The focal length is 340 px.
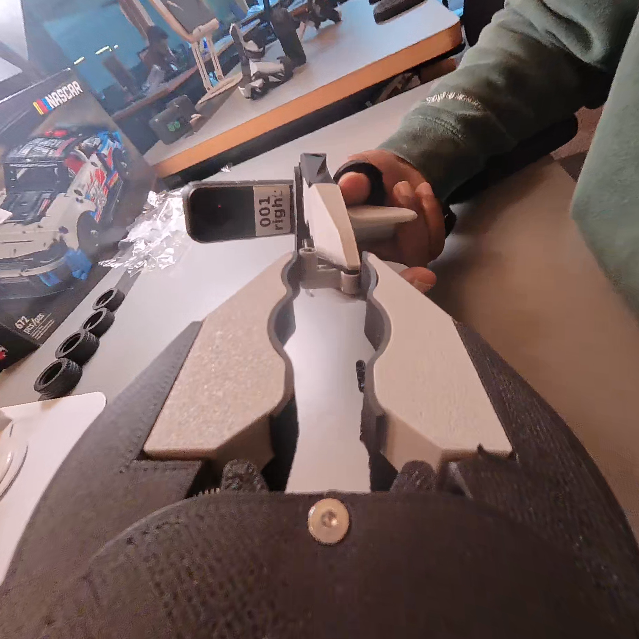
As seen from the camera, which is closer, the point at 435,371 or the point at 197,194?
the point at 435,371

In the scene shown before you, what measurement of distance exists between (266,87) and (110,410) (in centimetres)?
88.2

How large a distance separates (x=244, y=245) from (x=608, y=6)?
41.2 centimetres

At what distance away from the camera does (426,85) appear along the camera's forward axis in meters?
0.540

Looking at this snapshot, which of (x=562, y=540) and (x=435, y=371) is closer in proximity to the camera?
(x=562, y=540)

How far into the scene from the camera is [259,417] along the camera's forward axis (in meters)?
0.072

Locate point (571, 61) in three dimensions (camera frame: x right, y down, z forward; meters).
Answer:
(0.218, -0.223, 0.266)

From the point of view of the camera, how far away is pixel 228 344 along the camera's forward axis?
0.089 metres

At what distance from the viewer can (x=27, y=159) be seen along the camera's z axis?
1.646ft

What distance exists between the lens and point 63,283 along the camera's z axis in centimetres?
54.9

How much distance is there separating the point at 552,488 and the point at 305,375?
22.5 cm

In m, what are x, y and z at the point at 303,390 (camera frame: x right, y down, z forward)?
(-0.012, 0.053, 0.271)

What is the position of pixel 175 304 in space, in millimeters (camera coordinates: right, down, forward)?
(-181, -22, 437)

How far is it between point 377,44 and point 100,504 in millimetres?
792

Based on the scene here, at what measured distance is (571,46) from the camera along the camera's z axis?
252mm

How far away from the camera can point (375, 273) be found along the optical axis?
11.5cm

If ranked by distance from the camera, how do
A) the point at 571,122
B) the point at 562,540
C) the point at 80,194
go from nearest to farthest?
the point at 562,540 < the point at 571,122 < the point at 80,194

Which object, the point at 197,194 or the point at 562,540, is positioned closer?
the point at 562,540

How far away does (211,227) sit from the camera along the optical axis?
0.252 meters

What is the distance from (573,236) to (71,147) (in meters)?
0.708

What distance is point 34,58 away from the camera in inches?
21.13

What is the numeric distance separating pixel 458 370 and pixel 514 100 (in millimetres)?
312

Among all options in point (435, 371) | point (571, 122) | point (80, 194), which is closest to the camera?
point (435, 371)
